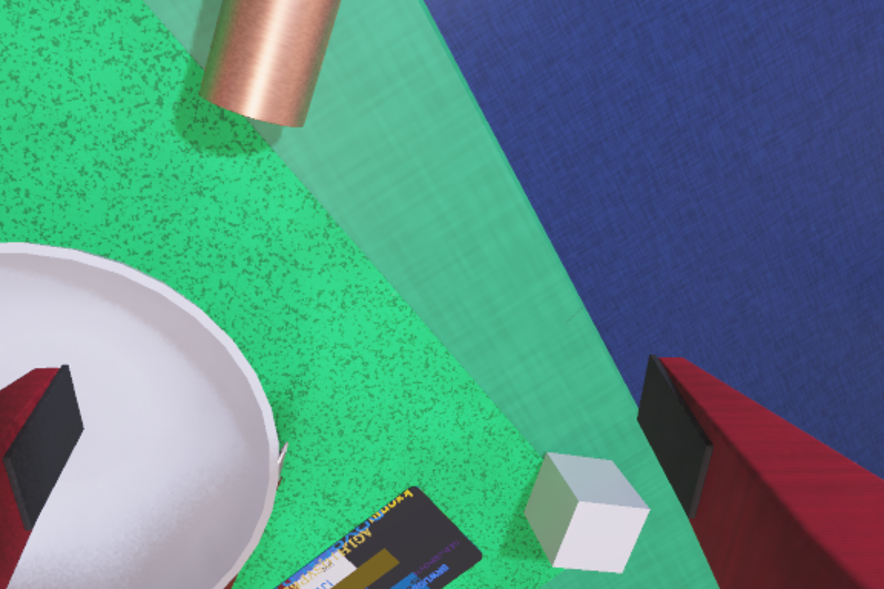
Between the card seen at (x=372, y=575) and the bowl seen at (x=138, y=456), the end effector is closest to the bowl.
To touch the cube seen at (x=585, y=513), the robot must shift its gripper 3 inches right, 5 inches down and 4 inches forward.
The left/right displacement of pixel (x=295, y=249) relative to the tool tip is 1 inch left.
In the wrist camera view, aligning the jaws with the battery seen at (x=280, y=5) takes a move of 1 inch left and 2 inches up.
The separation between the fingertips and pixel (x=349, y=500) measures 7 inches.
